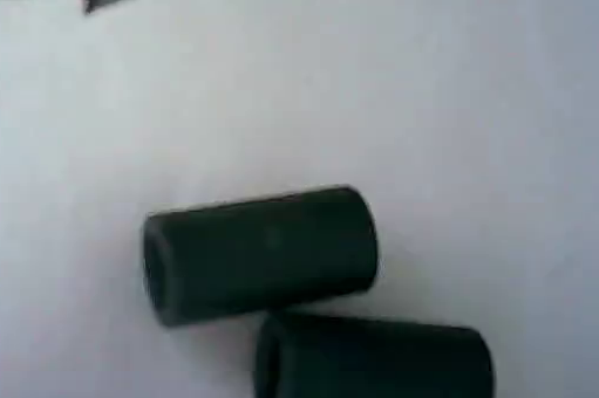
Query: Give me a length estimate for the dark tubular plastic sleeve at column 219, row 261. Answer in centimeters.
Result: approximately 8.8 centimeters
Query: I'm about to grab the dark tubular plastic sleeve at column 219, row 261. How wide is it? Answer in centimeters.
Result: approximately 3.9 centimeters
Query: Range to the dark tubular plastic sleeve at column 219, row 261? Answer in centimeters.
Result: approximately 18.5 centimeters
